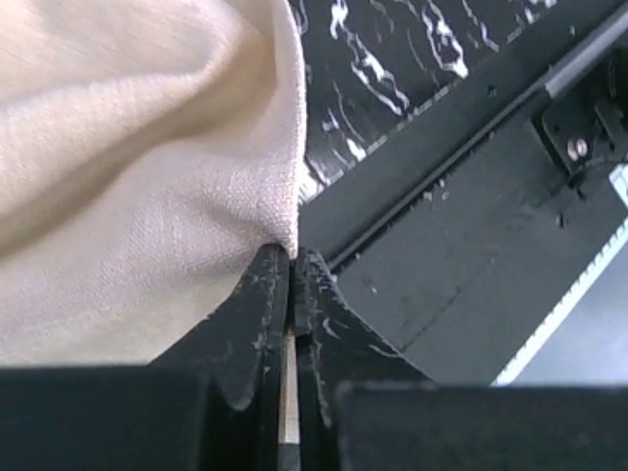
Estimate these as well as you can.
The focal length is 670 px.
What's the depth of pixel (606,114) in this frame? 480 millimetres.
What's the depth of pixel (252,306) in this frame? 106 millimetres.
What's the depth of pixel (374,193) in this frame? 403 millimetres.
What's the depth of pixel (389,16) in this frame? 419 millimetres.
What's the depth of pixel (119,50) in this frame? 250 millimetres.
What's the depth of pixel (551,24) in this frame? 490 millimetres.
